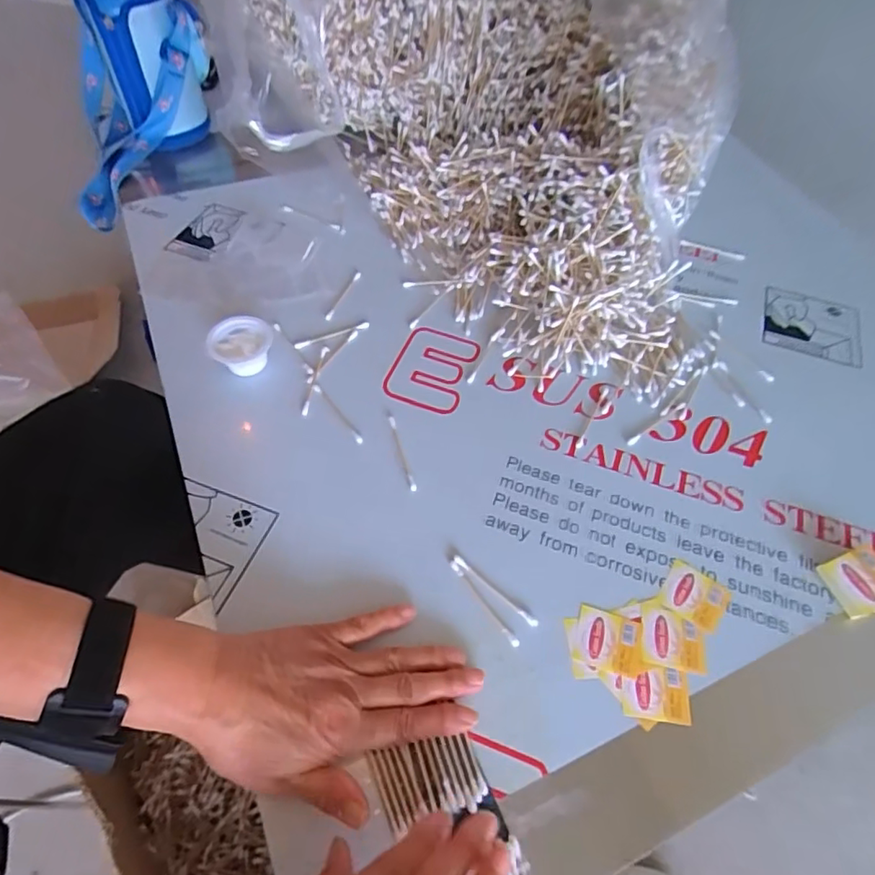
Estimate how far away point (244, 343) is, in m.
0.478
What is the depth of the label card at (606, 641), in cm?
38.2
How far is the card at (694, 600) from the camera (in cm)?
40.2
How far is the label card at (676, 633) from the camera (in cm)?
38.4
